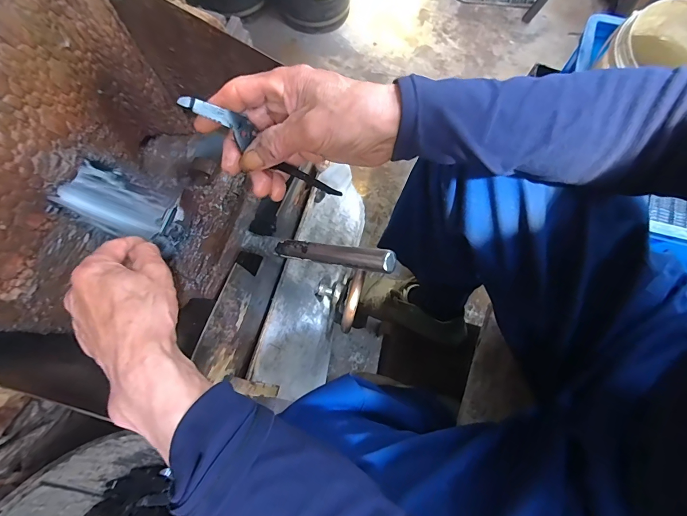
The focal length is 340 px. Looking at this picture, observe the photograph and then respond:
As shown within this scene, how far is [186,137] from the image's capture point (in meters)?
0.595

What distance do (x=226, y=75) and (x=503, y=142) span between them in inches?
14.11

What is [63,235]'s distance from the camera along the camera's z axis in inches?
15.90

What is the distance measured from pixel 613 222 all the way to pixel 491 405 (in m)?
0.266

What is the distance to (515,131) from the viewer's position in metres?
0.254

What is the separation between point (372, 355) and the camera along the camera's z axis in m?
1.187

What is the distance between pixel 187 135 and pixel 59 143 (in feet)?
0.775

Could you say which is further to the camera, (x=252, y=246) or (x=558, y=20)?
(x=558, y=20)

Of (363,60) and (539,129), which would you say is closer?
(539,129)

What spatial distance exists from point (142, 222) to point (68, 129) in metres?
0.126

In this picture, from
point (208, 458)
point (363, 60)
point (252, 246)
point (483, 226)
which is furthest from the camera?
point (363, 60)

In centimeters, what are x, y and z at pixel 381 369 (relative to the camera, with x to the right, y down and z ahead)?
(10.2, 29.7, 91.8)

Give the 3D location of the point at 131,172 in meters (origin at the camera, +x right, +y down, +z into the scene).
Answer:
(-0.303, -0.122, 0.490)

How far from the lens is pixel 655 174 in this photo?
10.44 inches

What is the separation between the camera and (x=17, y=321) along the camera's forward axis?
35.7cm

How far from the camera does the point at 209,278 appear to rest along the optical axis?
353 mm

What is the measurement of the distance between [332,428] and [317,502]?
83mm

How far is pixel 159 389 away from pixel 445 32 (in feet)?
6.059

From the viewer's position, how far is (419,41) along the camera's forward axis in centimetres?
155.8

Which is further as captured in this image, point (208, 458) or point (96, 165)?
point (96, 165)

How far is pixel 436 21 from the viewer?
5.263ft

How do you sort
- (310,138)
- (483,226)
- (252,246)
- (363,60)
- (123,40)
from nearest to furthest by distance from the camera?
(310,138), (483,226), (252,246), (123,40), (363,60)

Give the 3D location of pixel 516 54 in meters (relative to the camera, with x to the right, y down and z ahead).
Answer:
(0.778, -0.914, 1.550)
